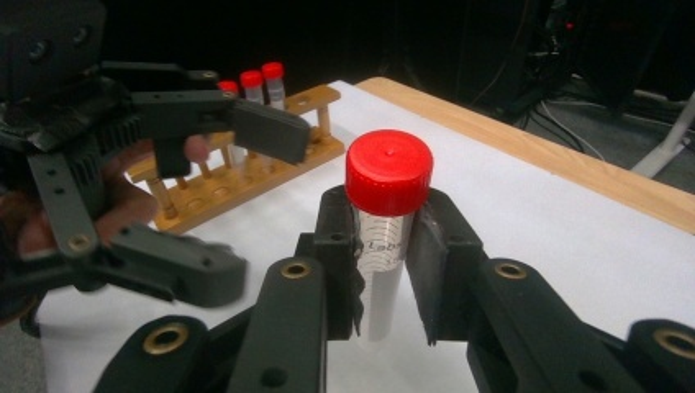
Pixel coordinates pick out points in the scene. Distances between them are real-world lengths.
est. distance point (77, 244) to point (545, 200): 15.7 in.
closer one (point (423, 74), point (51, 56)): Point (51, 56).
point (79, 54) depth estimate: 6.1 in.
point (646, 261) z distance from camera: 12.2 in.
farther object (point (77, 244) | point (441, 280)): Point (77, 244).
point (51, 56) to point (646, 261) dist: 17.1 in.
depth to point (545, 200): 14.9 in.
